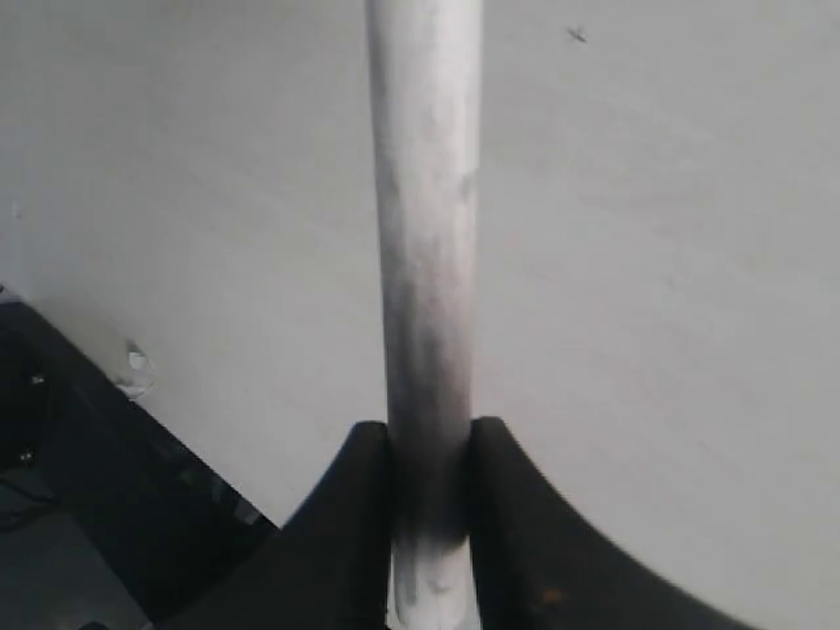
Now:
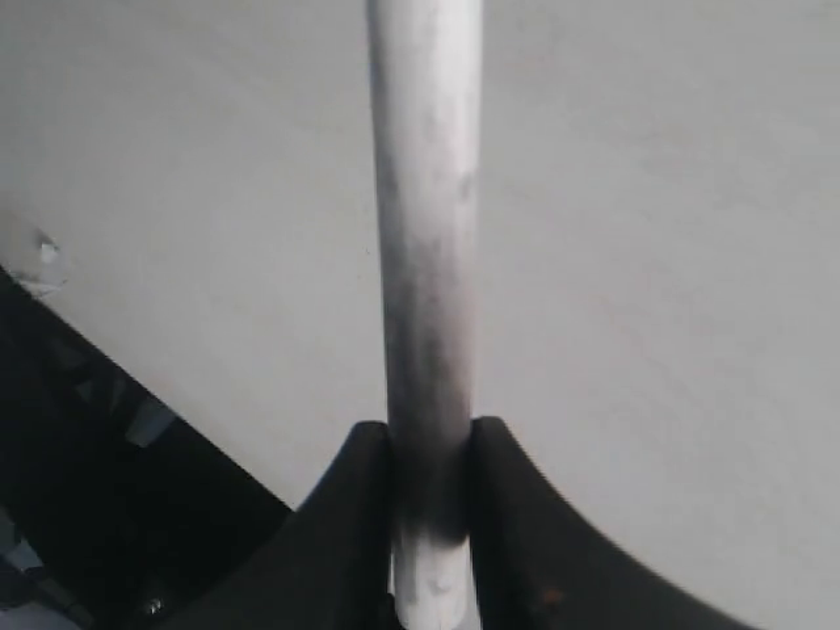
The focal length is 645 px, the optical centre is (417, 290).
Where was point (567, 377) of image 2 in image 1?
[613, 463]
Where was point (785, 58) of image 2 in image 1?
[805, 91]
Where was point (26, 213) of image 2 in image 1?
[118, 324]
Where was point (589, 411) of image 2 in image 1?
[642, 500]
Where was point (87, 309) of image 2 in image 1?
[171, 408]
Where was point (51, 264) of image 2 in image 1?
[140, 369]
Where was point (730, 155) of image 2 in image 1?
[757, 207]
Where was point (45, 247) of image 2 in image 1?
[133, 355]
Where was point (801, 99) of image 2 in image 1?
[831, 134]
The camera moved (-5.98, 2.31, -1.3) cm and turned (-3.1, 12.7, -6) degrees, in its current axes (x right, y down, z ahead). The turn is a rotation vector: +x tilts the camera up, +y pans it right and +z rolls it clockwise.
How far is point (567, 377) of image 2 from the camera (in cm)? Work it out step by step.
Same point in image 1: (613, 463)
Lens distortion: small
Corrected for the turn = (613, 463) rotated by (3.1, -12.7, 6) degrees = (447, 431)
Disparity in x = 447 - 567 = -120 px
Pixels from centre = 447 - 417 = 30 px
Depth = (focal length * move right - pixels from centre * move ahead) / disparity = (645 * (-5.98) - 30 * (-1.3)) / (-120) = (-3857.1 - (-39)) / (-120) = -3818.1 / (-120) = 31.8 cm
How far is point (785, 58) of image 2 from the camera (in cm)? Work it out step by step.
Same point in image 1: (805, 91)
Lens distortion: small
Corrected for the turn = (805, 91) rotated by (3.1, -12.7, 6) degrees = (653, 106)
Disparity in x = 653 - 785 = -132 px
Pixels from centre = 653 - 417 = 236 px
Depth = (focal length * move right - pixels from centre * move ahead) / disparity = (645 * (-5.98) - 236 * (-1.3)) / (-132) = (-3857.1 - (-306.8)) / (-132) = -3550.3 / (-132) = 26.9 cm
